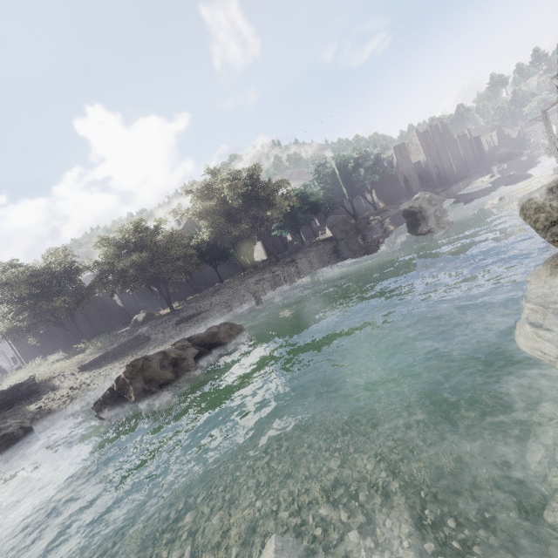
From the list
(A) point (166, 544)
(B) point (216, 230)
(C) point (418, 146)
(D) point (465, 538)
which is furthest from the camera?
(C) point (418, 146)

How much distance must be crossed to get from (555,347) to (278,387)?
667 centimetres

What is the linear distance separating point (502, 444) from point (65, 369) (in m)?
21.1

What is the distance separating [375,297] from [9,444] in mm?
15970

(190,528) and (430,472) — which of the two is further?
(190,528)

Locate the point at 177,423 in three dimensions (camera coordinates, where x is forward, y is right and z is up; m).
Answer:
(9.40, -3.42, -4.86)

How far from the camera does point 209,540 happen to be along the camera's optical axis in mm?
4602

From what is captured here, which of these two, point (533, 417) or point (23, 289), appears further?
point (23, 289)

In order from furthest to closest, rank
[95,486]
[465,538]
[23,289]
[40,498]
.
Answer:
[23,289], [40,498], [95,486], [465,538]

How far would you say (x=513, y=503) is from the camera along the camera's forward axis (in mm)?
3977

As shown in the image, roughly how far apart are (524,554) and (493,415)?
247 cm

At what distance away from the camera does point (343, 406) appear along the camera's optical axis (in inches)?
263

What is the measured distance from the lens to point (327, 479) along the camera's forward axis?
4.79 metres

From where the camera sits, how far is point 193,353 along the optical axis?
10.3 meters

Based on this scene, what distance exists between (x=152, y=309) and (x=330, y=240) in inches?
982

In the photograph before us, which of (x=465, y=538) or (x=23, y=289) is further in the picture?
(x=23, y=289)

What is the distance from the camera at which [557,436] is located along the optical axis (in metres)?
4.61

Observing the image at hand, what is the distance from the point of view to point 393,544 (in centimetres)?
351

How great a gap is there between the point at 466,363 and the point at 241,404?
6385 millimetres

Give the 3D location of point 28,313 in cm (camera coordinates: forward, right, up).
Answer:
(2133, -1916, -263)

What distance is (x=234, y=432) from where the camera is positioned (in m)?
7.32

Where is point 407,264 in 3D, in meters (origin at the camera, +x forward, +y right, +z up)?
(17.12, 7.89, 0.88)

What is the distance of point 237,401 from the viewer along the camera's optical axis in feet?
30.1
